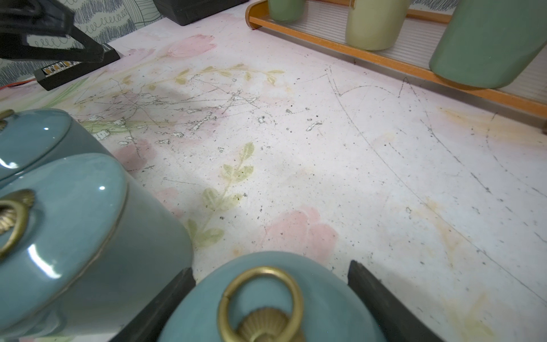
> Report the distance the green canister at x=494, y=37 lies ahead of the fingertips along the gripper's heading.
Close to 5.6 in.
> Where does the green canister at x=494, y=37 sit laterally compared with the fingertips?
Looks like 7.9 in to the right.
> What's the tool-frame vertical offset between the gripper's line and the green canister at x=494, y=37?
Moving 4.3 in up aligns it.
